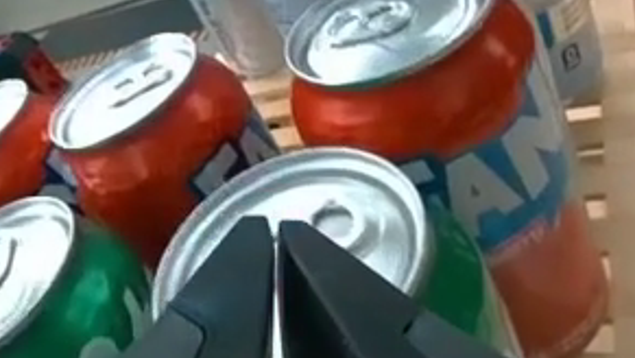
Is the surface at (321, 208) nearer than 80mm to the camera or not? no
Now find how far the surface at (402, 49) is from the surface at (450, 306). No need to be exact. I get 67mm.
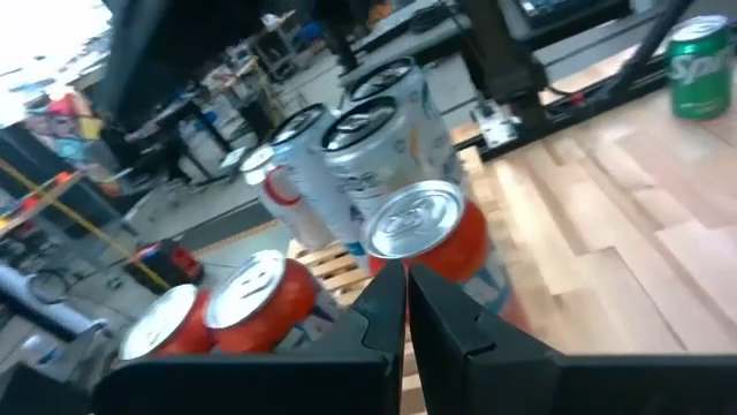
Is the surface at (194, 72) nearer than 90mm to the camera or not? no
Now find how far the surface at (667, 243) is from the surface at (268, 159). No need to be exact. I get 443mm.
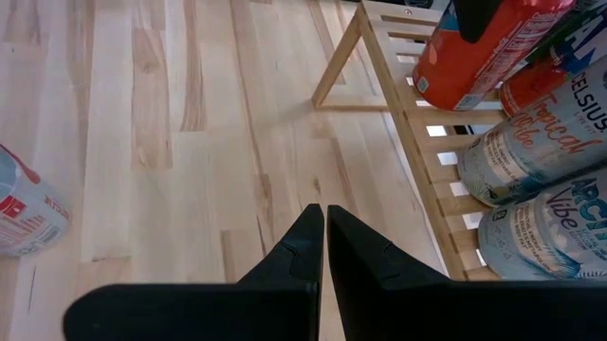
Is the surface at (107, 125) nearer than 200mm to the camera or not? no
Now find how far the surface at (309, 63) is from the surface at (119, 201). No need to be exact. I get 331mm.
